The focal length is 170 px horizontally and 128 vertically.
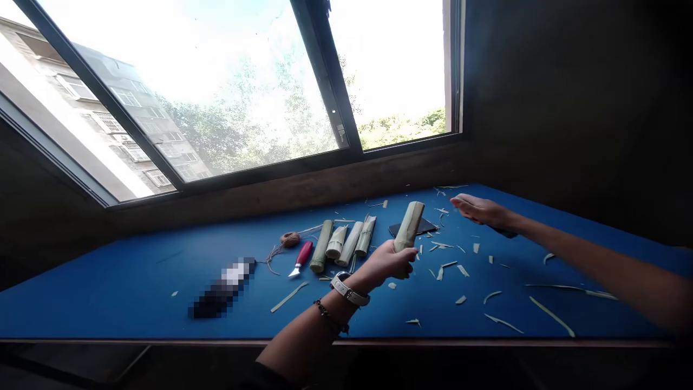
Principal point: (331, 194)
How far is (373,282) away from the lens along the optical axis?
246mm

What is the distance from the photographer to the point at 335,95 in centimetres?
63.5

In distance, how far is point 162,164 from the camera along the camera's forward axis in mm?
869

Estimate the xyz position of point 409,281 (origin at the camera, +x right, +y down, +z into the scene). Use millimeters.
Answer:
(149, 221, 326)

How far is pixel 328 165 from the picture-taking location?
0.765m

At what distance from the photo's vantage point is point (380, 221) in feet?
1.868

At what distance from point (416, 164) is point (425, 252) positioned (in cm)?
50.1

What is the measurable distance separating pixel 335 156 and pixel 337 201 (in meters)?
0.283

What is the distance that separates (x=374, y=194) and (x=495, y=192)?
1.443 ft

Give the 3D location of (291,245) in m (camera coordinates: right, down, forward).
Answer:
(-0.132, 0.215, 0.545)

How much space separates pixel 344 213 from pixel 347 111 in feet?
1.733

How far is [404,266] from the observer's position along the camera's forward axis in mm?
260

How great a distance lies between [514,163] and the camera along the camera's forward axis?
2.143 feet

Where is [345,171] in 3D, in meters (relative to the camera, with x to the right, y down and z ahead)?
(0.063, -0.141, 0.772)

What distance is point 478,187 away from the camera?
2.196 feet

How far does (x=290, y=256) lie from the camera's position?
49.7cm

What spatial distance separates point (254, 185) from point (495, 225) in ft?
2.940
